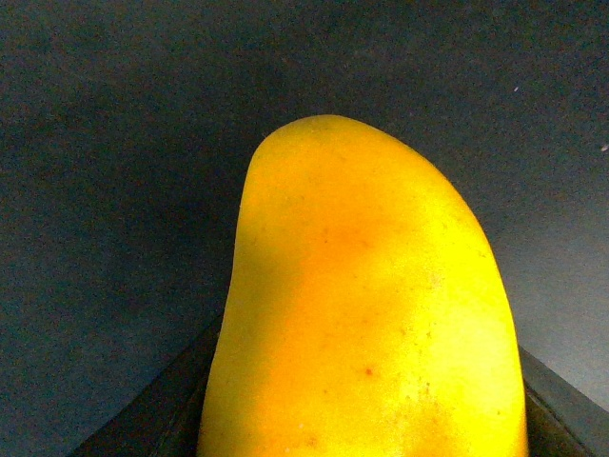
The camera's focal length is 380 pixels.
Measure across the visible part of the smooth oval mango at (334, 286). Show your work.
True size ≈ 5.4 cm
Endpoints: (230, 286), (503, 286)
Apparent size = 503 − 230 = 273 px
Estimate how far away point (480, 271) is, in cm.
7.0
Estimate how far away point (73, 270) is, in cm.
14.5
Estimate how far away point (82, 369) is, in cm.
13.9
